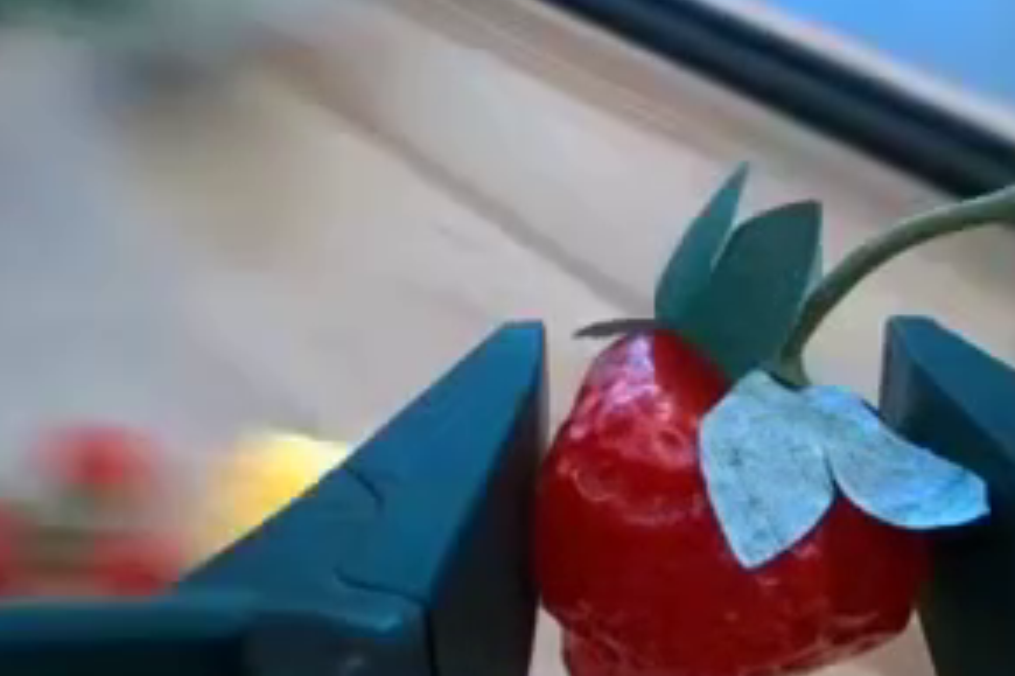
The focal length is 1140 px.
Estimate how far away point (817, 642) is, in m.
0.085
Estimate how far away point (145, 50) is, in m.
0.503
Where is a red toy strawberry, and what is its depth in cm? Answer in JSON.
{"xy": [726, 576], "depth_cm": 8.4}
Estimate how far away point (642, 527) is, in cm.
8.7
